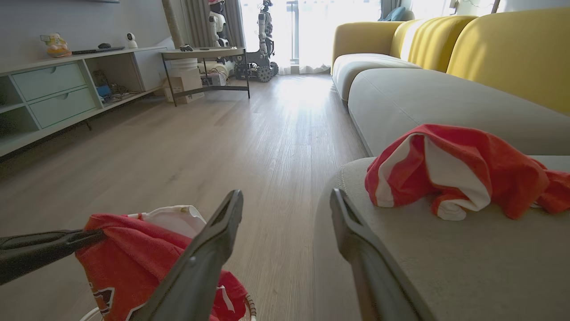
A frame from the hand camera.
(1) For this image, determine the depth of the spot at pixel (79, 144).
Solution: ~1.507 metres.
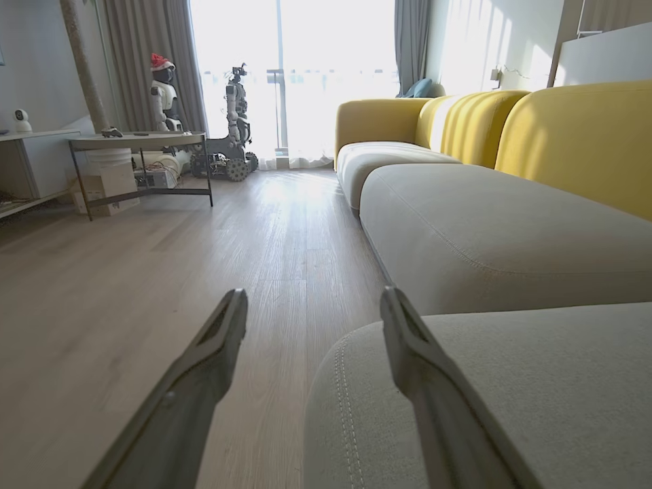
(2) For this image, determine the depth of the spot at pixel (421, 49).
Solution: ~3.507 metres.
